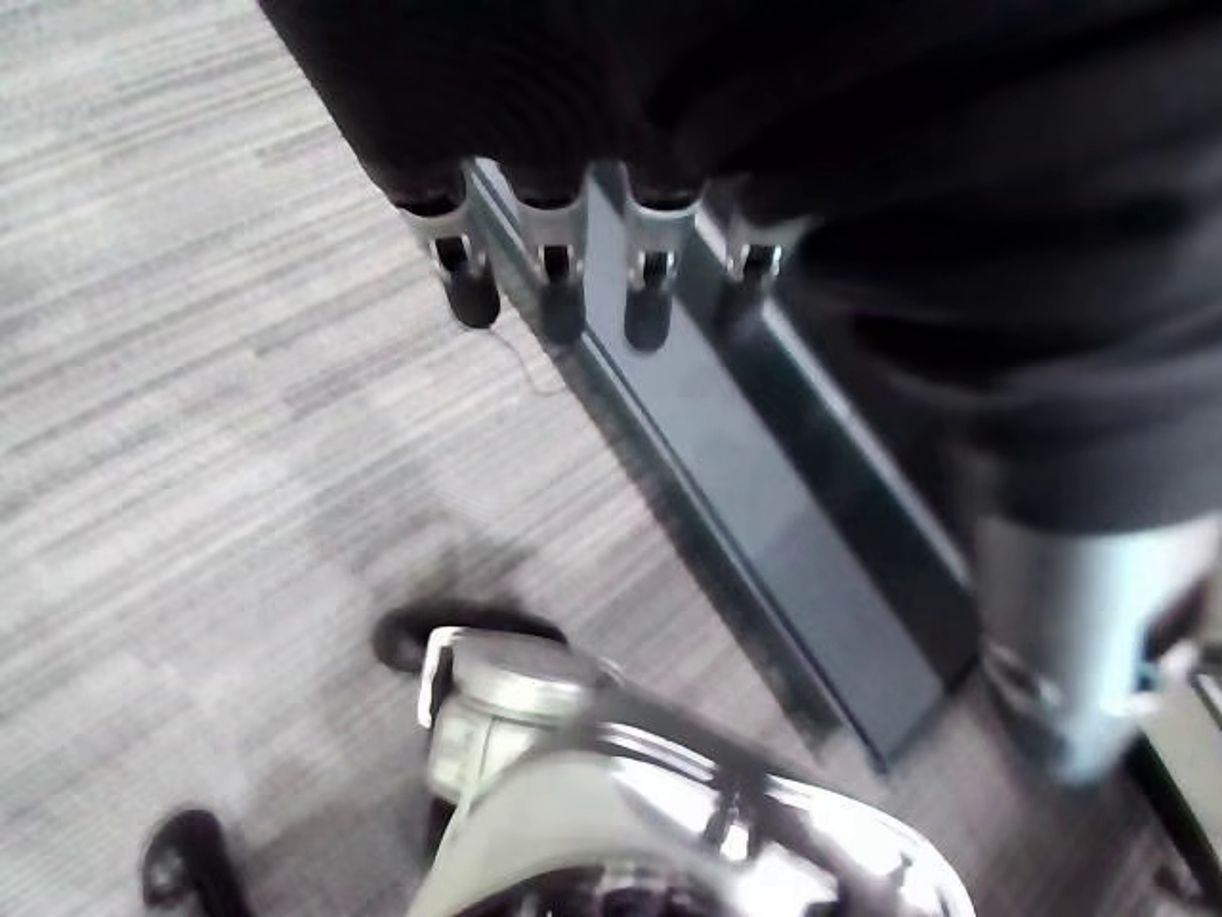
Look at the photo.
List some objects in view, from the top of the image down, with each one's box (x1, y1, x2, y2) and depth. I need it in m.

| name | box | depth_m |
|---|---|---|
| dark grey metal panel | [479, 166, 947, 760] | 0.543 |
| black caster wheel | [624, 287, 672, 353] | 0.159 |
| black caster wheel | [370, 598, 567, 674] | 0.565 |
| black caster wheel | [139, 810, 252, 917] | 0.489 |

